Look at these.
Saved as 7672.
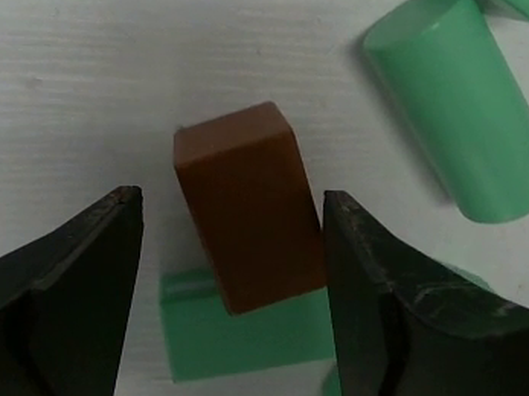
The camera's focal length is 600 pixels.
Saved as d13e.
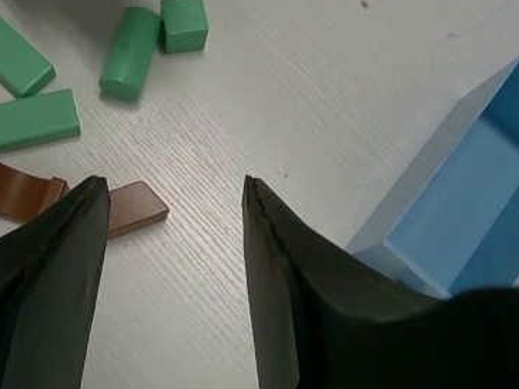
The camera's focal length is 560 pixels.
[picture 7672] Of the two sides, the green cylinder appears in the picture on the right.
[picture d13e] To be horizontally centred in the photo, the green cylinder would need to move right.
